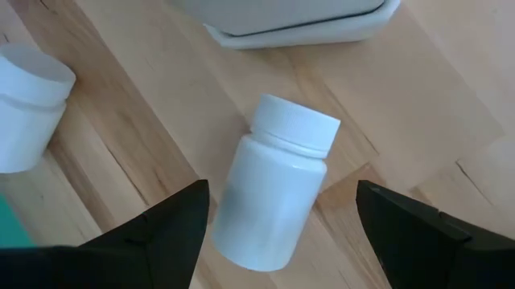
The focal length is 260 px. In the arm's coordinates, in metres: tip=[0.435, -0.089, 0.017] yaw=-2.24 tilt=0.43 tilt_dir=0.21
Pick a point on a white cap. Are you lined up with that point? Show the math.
White cap: at (295, 124)
Spot straight below the gripper: (287, 189)
Error right in the image ≈ 0.005 m
Error up in the image ≈ 0.027 m
Image right, in the arm's axes = (cos(yaw), sin(yaw)) = (cos(-2.24), sin(-2.24)) = (-0.620, -0.784)
Image up, in the arm's axes = (-sin(yaw), cos(yaw)) = (0.784, -0.620)
Move = error right * image right + error up * image up = 0.005 * (-0.620, -0.784) + 0.027 * (0.784, -0.620) = (0.018, -0.021) m
New position = tip + move = (0.435, -0.089) + (0.018, -0.021) = (0.453, -0.110) m
Length of the move = sqrt(0.018^2 + (-0.021)^2) = 0.028 m
Lined up (within 0.02 m)? 0.028 >= 0.02, so no
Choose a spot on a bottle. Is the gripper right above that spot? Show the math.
Bottle: at (278, 168)
Spot straight below the gripper: (287, 189)
Error right in the image ≈ -0.002 m
Error up in the image ≈ 0.010 m
Image right, in the arm's axes = (cos(yaw), sin(yaw)) = (cos(-2.24), sin(-2.24)) = (-0.620, -0.784)
Image up, in the arm's axes = (-sin(yaw), cos(yaw)) = (0.784, -0.620)
Move = error right * image right + error up * image up = -0.002 * (-0.620, -0.784) + 0.010 * (0.784, -0.620) = (0.009, -0.005) m
New position = tip + move = (0.435, -0.089) + (0.009, -0.005) = (0.444, -0.094) m
Length of the move = sqrt(0.009^2 + (-0.005)^2) = 0.010 m
Lined up (within 0.02 m)? 0.010 < 0.02, so yes
